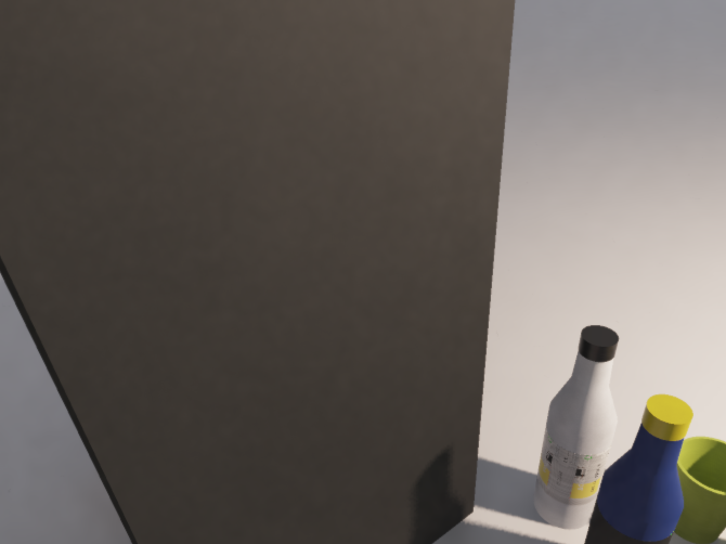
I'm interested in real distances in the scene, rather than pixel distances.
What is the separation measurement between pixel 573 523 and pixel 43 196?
56.9cm

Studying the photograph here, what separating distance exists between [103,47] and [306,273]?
6.09 inches

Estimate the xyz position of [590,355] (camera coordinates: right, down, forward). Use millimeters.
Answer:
(192, 72, 479)

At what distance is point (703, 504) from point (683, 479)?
2.6cm

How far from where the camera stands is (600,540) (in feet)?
1.55

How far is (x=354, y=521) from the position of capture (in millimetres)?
464

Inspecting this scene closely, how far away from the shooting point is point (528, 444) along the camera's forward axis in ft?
2.21

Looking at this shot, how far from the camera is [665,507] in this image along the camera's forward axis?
42.8cm

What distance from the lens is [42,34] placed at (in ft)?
0.67

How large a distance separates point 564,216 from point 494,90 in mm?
880

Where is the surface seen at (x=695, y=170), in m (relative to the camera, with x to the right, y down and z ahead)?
(0.769, -0.234, 1.329)

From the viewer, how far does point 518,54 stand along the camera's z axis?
2.51 meters

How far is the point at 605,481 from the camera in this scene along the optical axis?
45.9 centimetres

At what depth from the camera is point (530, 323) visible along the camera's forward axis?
0.88 m

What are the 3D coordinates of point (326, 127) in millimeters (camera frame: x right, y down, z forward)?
(-19, -75, 294)

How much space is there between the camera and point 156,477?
0.32m

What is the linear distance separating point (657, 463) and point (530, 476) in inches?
9.36
